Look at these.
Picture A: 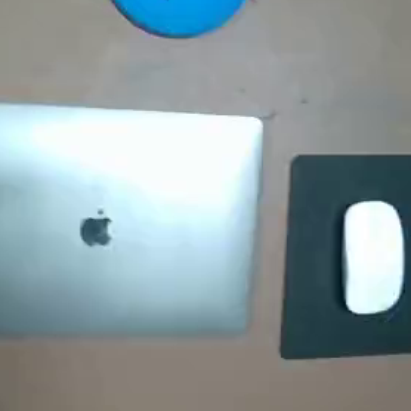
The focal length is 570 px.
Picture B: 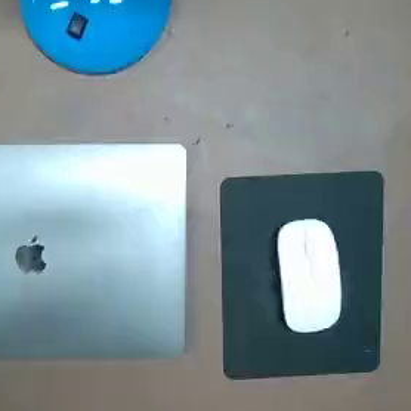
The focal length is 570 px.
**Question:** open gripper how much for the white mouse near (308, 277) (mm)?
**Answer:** about 58 mm

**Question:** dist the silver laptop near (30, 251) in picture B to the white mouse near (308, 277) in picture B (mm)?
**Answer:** about 271 mm

